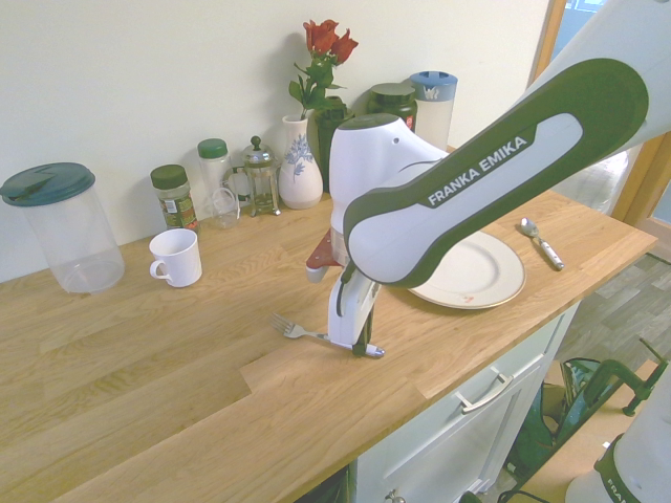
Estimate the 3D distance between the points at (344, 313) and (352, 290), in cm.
2.9
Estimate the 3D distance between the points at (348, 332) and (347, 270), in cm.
7.4
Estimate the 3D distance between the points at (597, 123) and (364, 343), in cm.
43.5
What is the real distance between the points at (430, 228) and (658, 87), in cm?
16.7
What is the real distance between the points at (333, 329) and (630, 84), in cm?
36.3
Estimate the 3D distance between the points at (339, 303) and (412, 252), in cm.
14.6
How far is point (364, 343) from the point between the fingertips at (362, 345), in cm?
2.4
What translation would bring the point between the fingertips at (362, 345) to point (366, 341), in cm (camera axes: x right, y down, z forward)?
0.4, -1.2, -2.7
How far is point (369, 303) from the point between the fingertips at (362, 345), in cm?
12.0
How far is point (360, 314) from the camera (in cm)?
50.3
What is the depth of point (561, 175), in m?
0.280
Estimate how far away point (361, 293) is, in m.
0.488
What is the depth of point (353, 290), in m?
0.480
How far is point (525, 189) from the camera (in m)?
0.291
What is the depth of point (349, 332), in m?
0.490
